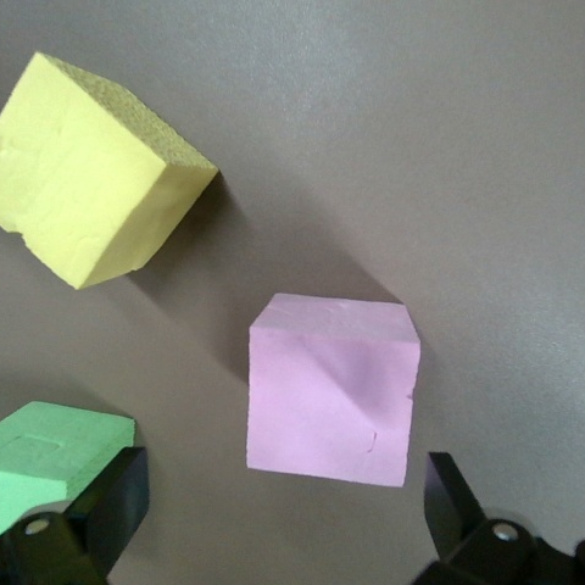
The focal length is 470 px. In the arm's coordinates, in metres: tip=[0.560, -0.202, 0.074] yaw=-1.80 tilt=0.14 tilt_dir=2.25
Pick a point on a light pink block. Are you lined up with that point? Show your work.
Light pink block: pixel (332, 391)
Going straight down, the gripper lands at: (295, 445)
Gap right in the image ≈ 0.015 m
Gap up in the image ≈ 0.023 m
Image right, in the arm's axes = (cos(yaw), sin(yaw)) = (cos(-1.80), sin(-1.80)) = (-0.227, -0.974)
Image up, in the arm's axes = (-sin(yaw), cos(yaw)) = (0.974, -0.227)
Move = gap right × image right + gap up × image up = 0.015 × (-0.227, -0.974) + 0.023 × (0.974, -0.227) = (0.019, -0.020) m
Goal = tip + move = (0.560, -0.202) + (0.019, -0.020) = (0.579, -0.222) m
Length of the move = √(0.019² + (-0.020)²) = 0.028 m
Lined up (within 0.02 m)? 0.028 ≥ 0.02, so no
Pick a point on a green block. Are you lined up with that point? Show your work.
Green block: pixel (27, 469)
Going straight down, the gripper lands at: (295, 445)
Gap right in the image ≈ -0.121 m
Gap up in the image ≈ -0.019 m
Image right, in the arm's axes = (cos(yaw), sin(yaw)) = (cos(-1.80), sin(-1.80)) = (-0.227, -0.974)
Image up, in the arm's axes = (-sin(yaw), cos(yaw)) = (0.974, -0.227)
Move = gap right × image right + gap up × image up = -0.121 × (-0.227, -0.974) + (-0.019) × (0.974, -0.227) = (0.009, 0.122) m
Goal = tip + move = (0.560, -0.202) + (0.009, 0.122) = (0.569, -0.080) m
Length of the move = √(0.009² + 0.122²) = 0.122 m
Lined up (within 0.02 m)? 0.122 ≥ 0.02, so no
